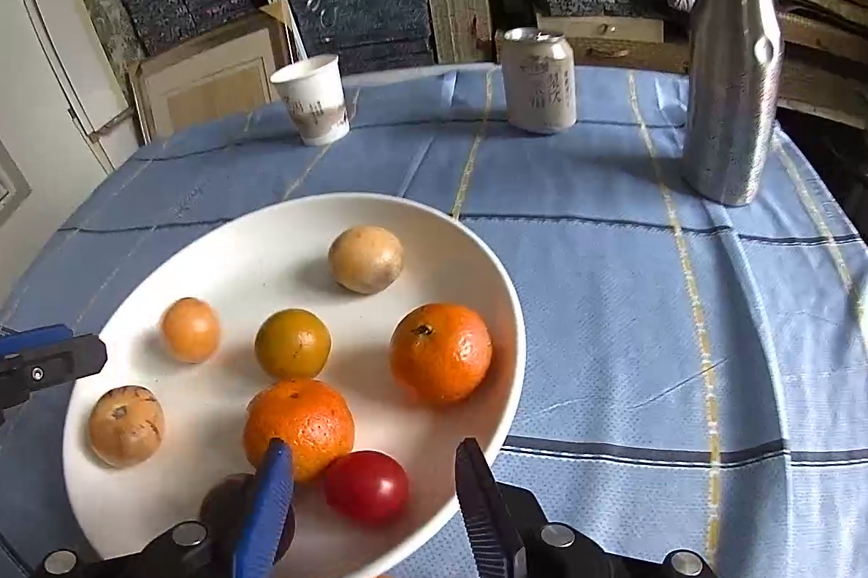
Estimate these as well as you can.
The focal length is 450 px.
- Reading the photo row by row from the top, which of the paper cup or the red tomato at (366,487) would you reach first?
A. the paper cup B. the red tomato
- A. the paper cup
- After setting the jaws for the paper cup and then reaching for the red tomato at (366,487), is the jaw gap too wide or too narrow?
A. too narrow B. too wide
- B. too wide
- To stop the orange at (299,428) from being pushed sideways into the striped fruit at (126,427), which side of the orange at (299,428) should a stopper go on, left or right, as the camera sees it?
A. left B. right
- A. left
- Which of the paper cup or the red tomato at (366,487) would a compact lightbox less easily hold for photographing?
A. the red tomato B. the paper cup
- B. the paper cup
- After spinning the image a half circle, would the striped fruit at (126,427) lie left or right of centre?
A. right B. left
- A. right
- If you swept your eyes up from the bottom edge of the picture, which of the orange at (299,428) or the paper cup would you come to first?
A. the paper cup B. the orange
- B. the orange
